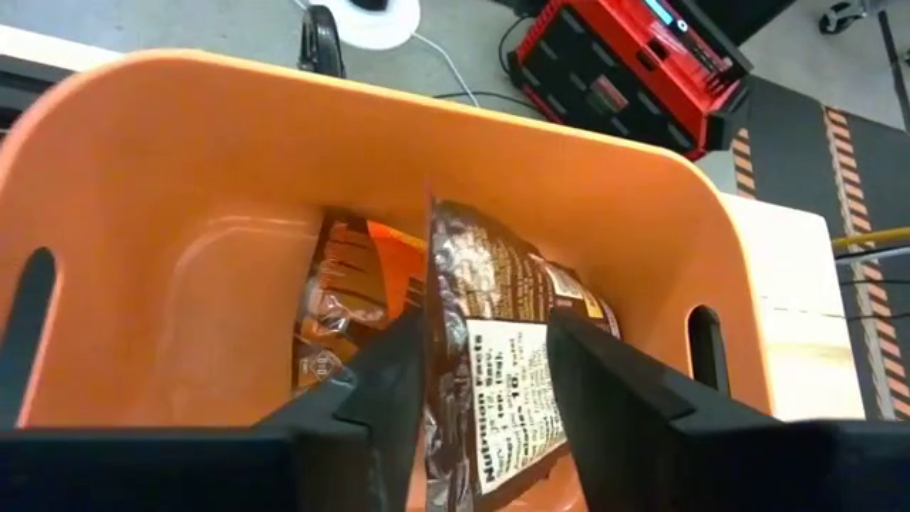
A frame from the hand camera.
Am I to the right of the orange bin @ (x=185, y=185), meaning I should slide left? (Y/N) Y
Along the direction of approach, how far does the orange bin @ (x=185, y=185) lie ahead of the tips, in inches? Looks like 2.1in.
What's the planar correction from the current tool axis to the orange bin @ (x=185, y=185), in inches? Shift 3.9in to the left and 0.9in up.
